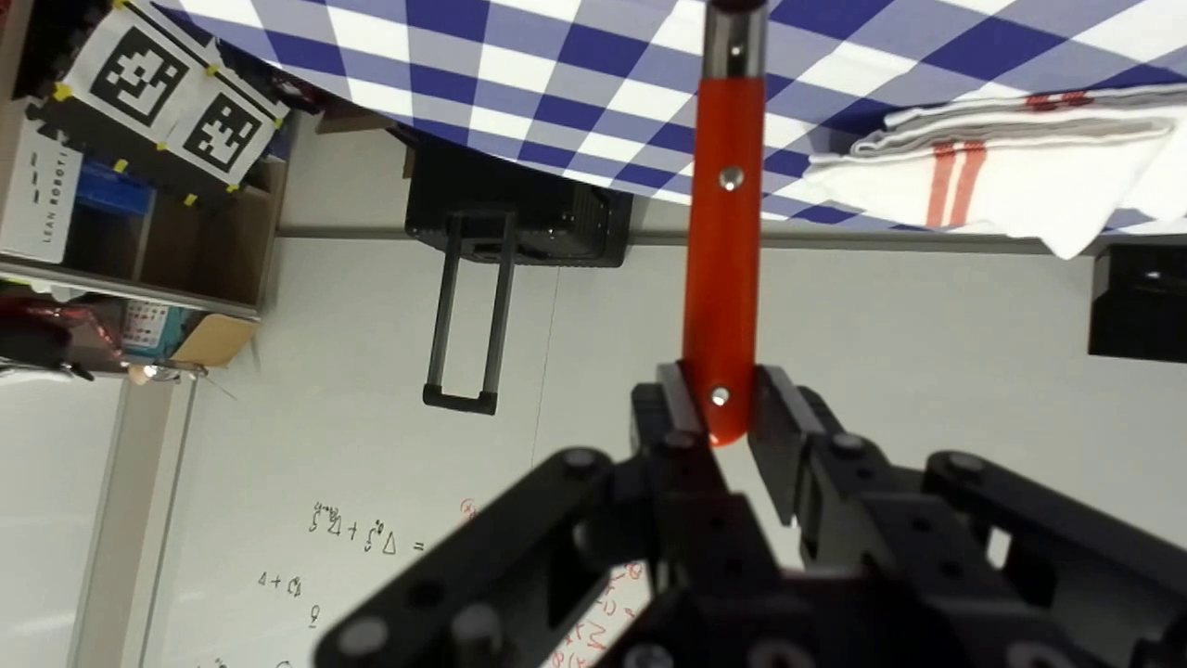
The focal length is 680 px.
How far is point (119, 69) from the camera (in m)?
1.437
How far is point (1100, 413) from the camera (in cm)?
106.5
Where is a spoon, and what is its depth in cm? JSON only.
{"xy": [723, 250], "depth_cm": 15.9}
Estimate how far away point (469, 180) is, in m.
1.280
